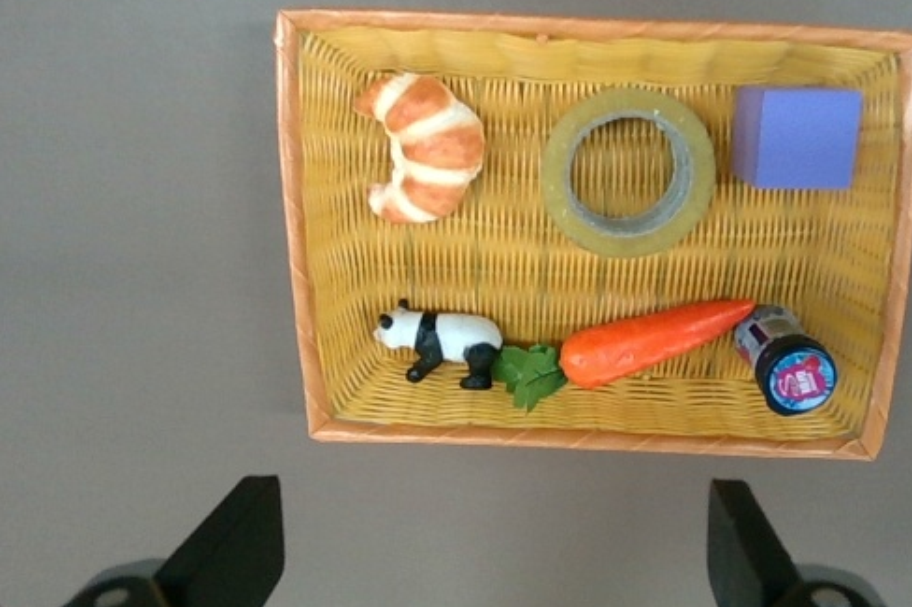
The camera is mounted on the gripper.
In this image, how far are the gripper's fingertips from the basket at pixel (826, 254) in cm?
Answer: about 41.7 centimetres
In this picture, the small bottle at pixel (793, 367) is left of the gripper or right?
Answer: right
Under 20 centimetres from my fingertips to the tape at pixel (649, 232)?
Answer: no
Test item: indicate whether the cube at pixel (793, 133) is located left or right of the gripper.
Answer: right
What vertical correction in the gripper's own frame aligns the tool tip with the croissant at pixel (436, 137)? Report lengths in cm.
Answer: 10.7 centimetres up
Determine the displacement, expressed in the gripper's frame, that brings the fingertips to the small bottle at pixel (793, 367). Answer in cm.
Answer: 16.9 centimetres right, 3.7 centimetres down and 28.8 centimetres forward
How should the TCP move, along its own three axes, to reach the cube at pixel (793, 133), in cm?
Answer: 16.5 centimetres right, 10.8 centimetres up and 29.0 centimetres forward
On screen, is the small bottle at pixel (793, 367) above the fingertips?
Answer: yes
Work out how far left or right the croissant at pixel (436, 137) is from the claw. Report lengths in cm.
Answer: 5.6 centimetres left
